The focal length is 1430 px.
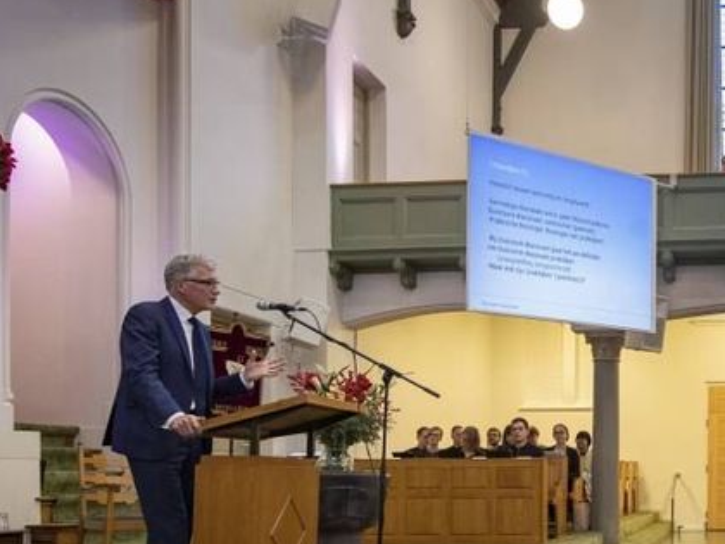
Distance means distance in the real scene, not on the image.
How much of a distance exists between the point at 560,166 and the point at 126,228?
3.09 m

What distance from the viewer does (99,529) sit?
337 inches

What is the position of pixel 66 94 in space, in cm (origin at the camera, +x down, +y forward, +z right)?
(-116, 951, -191)

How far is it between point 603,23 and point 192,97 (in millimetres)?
9831

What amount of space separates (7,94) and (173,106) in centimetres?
201

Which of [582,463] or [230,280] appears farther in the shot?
[582,463]

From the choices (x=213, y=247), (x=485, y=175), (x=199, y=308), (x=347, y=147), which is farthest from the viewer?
(x=347, y=147)

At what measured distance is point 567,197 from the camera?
964cm

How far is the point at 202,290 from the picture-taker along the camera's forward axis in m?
4.78

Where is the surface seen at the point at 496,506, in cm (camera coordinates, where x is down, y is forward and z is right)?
(193, 1182, 110)

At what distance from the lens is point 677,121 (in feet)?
62.5

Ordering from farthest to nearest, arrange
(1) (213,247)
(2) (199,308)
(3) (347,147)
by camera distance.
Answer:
(3) (347,147) > (1) (213,247) > (2) (199,308)

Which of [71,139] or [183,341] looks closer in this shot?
[183,341]

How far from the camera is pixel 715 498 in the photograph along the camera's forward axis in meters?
19.4

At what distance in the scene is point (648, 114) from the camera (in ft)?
63.0

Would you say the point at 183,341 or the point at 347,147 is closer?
the point at 183,341

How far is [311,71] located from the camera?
43.7ft

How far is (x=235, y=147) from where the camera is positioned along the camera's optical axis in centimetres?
1197

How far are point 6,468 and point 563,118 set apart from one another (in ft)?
43.0

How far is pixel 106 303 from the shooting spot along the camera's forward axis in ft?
33.6

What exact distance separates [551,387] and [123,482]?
40.9 ft

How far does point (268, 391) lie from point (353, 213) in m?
2.34

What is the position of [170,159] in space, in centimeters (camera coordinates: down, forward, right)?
(-83, 1077, -141)
